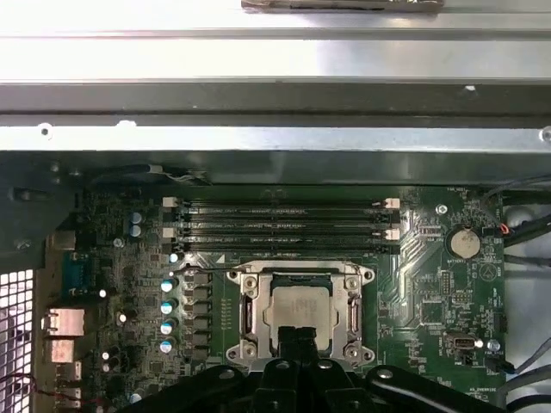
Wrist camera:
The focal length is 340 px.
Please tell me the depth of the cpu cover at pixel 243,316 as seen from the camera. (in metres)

~0.233 metres

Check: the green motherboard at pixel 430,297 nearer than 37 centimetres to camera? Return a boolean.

true

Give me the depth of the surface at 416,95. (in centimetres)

~9.2 centimetres

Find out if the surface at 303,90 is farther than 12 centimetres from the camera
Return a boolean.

false

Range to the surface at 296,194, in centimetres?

~23.9 centimetres

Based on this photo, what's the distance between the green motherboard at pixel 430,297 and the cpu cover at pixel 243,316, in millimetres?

~131 millimetres

